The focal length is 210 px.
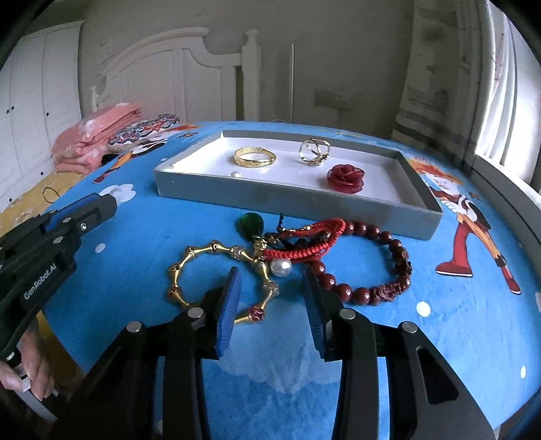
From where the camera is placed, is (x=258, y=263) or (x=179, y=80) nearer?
(x=258, y=263)

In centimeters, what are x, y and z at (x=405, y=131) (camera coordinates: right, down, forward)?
(46.5, -32.0, 56.4)

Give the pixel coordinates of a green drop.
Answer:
[250,225]

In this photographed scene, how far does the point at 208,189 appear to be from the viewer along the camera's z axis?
0.189m

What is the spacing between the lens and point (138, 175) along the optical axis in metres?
0.271

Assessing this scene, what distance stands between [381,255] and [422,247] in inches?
1.96

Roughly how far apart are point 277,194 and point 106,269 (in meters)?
0.162

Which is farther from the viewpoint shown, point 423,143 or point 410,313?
point 423,143

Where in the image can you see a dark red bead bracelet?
(372, 264)

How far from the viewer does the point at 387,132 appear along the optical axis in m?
0.829

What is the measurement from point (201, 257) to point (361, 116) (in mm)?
987

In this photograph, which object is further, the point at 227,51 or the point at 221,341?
the point at 227,51

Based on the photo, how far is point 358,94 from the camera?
77.0cm

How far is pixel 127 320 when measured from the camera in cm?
10.0

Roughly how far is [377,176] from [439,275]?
0.167 meters

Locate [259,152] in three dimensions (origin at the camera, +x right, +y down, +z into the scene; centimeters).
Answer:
(-1.8, -10.8, 30.4)

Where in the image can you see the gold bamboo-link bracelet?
[223,281]

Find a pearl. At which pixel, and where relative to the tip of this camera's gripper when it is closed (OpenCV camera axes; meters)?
[281,267], offset (0.005, -0.009, 0.000)

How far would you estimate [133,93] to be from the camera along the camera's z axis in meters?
0.969

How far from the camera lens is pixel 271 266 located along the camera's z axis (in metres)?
0.132

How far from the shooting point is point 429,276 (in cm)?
12.8
